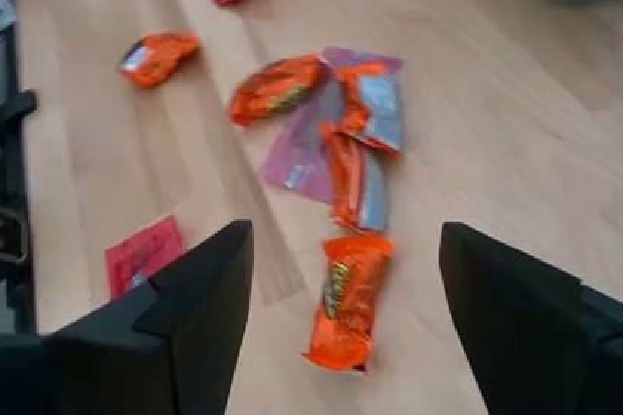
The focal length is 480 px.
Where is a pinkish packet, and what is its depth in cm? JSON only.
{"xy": [292, 169], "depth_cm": 31.4}
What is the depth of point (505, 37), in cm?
31.0
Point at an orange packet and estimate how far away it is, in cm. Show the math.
Location: (358, 254)
Opposite edges: (335, 370), (360, 236)
Size in pixels = √((360 − 335)² + (370 − 236)²) = 136 px
Physical size ≈ 7.0 cm
Depth = focal length × physical size / size in pixels = 480 × 7.0 / 136 = 24.7 cm
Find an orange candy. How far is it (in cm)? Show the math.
Location: (157, 54)
Opposite edges: (130, 80), (180, 33)
Size in pixels = √((180 − 130)² + (80 − 33)²) = 69 px
Physical size ≈ 5.7 cm
Depth = focal length × physical size / size in pixels = 480 × 5.7 / 69 = 39.7 cm
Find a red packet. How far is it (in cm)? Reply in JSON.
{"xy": [138, 258], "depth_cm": 32.7}
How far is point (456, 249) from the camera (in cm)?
9.6
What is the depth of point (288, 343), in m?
0.266
